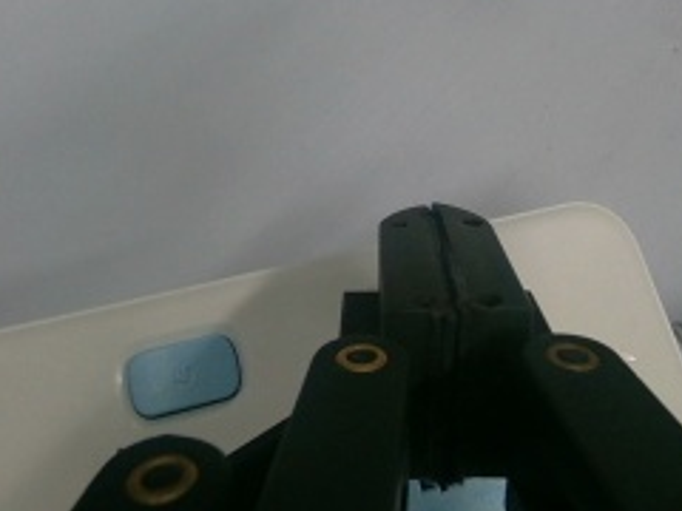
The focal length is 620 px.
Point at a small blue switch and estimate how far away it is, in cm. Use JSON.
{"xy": [183, 376], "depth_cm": 10.5}
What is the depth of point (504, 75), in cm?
16.9
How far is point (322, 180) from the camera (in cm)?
15.3
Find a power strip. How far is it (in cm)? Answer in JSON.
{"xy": [35, 373], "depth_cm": 10.3}
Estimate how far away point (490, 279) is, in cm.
8.3
